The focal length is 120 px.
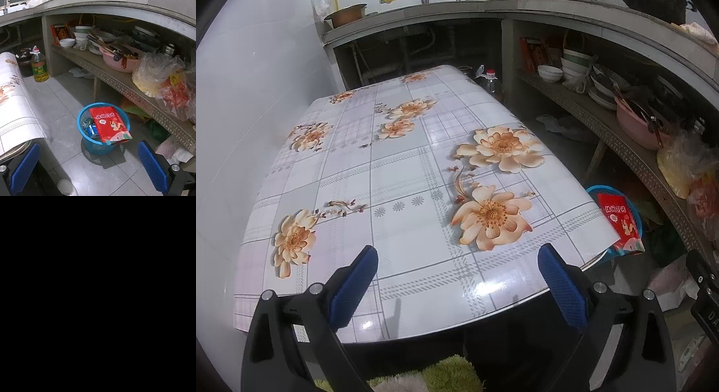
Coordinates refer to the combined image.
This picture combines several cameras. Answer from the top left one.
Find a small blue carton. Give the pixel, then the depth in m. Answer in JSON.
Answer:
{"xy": [92, 130], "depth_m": 0.496}

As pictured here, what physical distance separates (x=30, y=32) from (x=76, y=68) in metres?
0.807

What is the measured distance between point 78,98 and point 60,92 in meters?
0.194

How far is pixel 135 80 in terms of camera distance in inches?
21.29

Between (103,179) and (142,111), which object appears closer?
(103,179)

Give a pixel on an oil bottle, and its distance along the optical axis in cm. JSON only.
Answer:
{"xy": [39, 67], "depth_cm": 106.1}

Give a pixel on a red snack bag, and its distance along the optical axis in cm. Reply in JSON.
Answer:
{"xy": [109, 125], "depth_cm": 53.7}

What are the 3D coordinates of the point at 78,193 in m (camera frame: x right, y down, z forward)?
(-0.090, 0.476, 0.467)

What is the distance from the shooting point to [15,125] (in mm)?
197

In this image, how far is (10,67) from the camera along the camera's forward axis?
0.419 metres

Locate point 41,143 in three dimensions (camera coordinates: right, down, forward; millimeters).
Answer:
(-354, 281, 660)

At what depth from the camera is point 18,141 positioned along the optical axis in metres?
0.170

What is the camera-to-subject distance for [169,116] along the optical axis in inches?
16.09

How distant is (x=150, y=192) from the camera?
47.2cm

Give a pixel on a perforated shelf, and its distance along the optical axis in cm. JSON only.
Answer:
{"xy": [129, 90], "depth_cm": 53.4}

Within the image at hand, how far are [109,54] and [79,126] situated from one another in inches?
14.82

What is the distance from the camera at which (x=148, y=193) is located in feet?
1.537

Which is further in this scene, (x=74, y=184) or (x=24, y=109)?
(x=74, y=184)

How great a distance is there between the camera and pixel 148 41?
680 millimetres

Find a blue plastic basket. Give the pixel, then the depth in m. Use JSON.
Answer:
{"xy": [89, 115], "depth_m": 0.609}

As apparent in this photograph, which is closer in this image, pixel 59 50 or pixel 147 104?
pixel 147 104

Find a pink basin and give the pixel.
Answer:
[111,63]

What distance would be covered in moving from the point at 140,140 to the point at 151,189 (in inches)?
13.33
